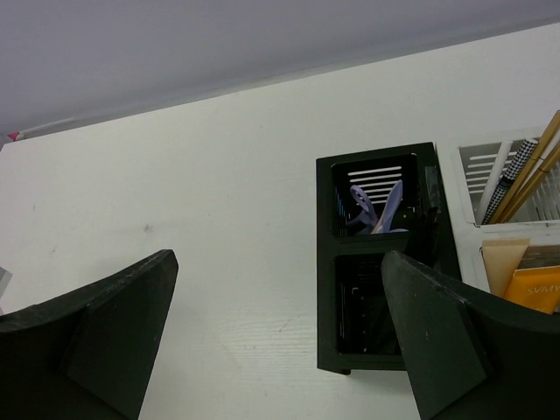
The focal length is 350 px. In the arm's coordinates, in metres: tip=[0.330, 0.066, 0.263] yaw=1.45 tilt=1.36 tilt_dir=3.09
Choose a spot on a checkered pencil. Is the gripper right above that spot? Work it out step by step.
Checkered pencil: at (529, 143)
Where the gripper would land: (336, 316)
Offset right in the picture: about 0.166 m
Offset up in the picture: about 0.122 m
Picture right, in the arm's axes = (cos(yaw), sin(yaw)) = (cos(1.45), sin(1.45)) = (0.121, 0.993)
Picture up, in the arm's axes = (-sin(yaw), cos(yaw)) = (-0.993, 0.121)
Move = offset right * picture right + offset up * picture up = 0.166 * (0.121, 0.993) + 0.122 * (-0.993, 0.121) = (-0.101, 0.180) m
Goal = tip + move = (0.330, 0.066) + (-0.101, 0.180) = (0.229, 0.246) m
Distance to move = sqrt((-0.101)^2 + 0.180^2) = 0.206 m
Lined up (within 0.02 m)? 0.206 >= 0.02, so no
